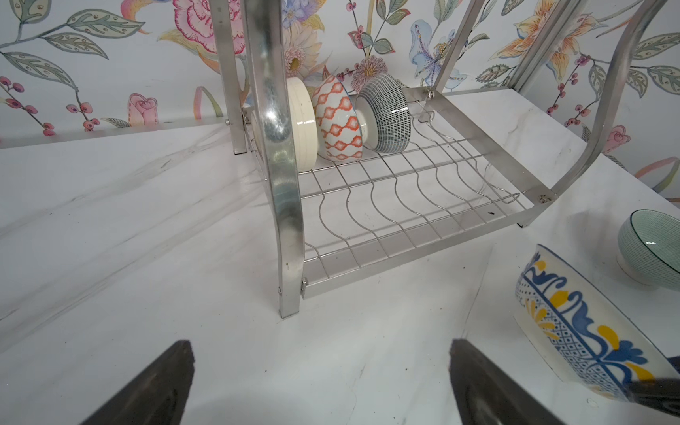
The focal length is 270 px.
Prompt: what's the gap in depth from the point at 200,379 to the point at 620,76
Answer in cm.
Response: 5.7 cm

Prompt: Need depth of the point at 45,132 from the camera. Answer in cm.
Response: 40.1 cm

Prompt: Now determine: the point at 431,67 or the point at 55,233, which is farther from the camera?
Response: The point at 431,67

